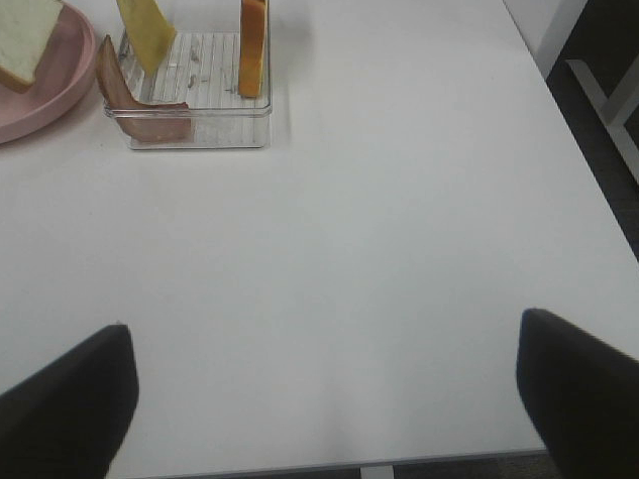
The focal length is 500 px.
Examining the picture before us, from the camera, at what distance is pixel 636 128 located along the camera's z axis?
1621 mm

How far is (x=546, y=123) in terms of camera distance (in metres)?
0.48

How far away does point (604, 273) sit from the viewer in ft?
1.29

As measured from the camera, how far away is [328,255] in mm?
390

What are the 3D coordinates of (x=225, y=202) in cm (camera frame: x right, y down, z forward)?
(-7.7, -3.1, 41.3)

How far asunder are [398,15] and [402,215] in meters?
0.28

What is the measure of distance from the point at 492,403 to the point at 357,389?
8.7 cm

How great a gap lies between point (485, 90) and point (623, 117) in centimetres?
134.3

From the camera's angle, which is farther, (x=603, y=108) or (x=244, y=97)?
(x=603, y=108)

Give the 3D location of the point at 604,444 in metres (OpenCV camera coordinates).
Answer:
(0.050, 0.036, 0.091)

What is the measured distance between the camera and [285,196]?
41.9 cm

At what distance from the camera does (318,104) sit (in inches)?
19.02

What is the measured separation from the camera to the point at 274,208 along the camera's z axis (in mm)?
412

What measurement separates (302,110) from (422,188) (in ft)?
0.46

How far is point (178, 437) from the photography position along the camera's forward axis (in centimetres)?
31.4

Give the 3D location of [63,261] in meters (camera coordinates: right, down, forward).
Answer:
(-0.189, 0.016, 0.376)

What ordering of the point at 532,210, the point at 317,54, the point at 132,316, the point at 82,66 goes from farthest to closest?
the point at 317,54 → the point at 82,66 → the point at 532,210 → the point at 132,316

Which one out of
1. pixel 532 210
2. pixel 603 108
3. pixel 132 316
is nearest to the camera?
pixel 132 316

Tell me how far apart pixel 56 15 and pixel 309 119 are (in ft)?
0.89

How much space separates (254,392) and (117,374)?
9.10 inches

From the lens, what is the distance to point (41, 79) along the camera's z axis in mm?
472

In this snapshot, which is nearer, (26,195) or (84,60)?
(26,195)

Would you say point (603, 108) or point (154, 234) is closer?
point (154, 234)
